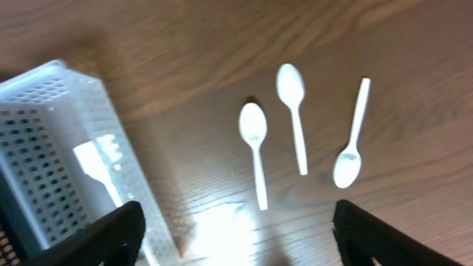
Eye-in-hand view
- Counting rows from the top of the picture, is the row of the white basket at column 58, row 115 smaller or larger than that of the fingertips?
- The row number is smaller for the white basket at column 58, row 115.
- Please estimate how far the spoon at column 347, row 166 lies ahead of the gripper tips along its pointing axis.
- About 23.8 cm along the axis.
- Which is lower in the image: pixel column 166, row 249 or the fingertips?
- In the image, pixel column 166, row 249 appears lower than the fingertips.
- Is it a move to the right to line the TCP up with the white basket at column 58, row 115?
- No
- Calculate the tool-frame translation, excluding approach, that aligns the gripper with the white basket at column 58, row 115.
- The gripper should go 27.2 cm left and 5.7 cm down.
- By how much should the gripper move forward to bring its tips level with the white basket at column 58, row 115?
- I'd say 26.8 cm.
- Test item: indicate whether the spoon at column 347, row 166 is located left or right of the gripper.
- Right, that's it.
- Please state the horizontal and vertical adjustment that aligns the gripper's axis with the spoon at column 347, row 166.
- To line the gripper up with the spoon at column 347, row 166 in its own frame, it should move 17.1 cm right and 12.8 cm down.
